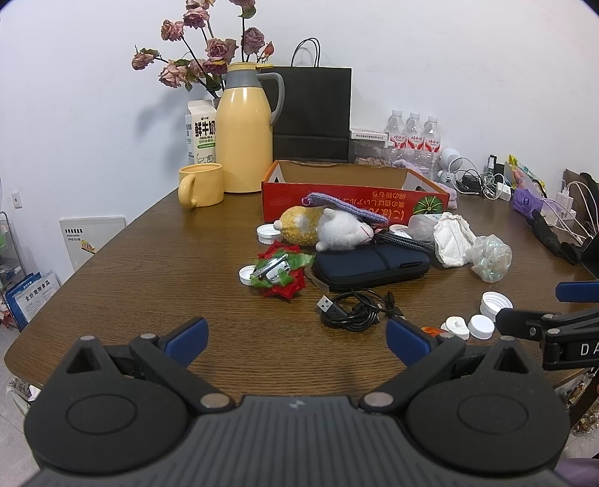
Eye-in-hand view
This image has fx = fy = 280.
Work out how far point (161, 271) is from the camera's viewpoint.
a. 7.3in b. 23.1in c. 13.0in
c
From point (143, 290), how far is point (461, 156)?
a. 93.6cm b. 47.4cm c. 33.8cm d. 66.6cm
a
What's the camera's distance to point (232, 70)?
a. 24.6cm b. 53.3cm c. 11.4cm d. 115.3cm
b
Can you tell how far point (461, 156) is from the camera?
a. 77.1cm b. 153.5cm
a
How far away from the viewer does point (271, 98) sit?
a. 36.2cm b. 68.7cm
b
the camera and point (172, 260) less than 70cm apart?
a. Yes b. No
a
